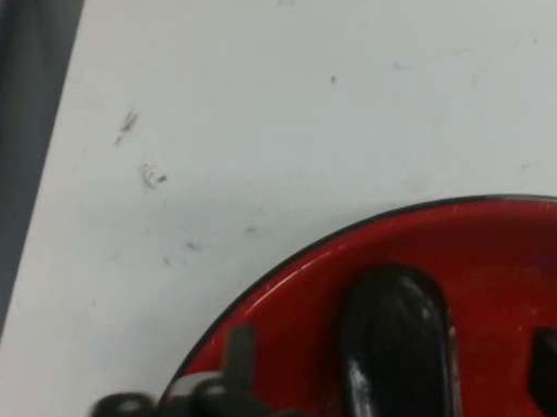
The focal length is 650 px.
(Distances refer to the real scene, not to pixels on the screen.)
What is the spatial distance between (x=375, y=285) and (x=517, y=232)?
5.2cm

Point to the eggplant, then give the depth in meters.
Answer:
(401, 349), 0.214 meters

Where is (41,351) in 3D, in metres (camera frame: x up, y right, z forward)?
(-0.060, -0.099, 0.274)

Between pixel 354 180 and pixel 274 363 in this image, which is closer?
pixel 274 363

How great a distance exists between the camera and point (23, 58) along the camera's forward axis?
383mm

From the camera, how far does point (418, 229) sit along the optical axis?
0.741 ft

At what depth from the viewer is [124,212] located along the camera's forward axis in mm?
301

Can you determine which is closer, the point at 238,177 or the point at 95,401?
the point at 95,401

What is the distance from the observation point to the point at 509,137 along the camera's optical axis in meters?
0.283

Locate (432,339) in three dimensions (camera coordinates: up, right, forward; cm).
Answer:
(-4.3, 5.0, 21.4)

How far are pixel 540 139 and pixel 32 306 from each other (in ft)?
0.752

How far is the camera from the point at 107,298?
281 mm

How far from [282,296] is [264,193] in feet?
0.253

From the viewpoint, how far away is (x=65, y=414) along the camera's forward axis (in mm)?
260

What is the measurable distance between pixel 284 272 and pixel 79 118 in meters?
0.164

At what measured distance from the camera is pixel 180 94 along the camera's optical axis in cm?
33.0

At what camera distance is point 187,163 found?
308mm

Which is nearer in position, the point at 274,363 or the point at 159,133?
the point at 274,363
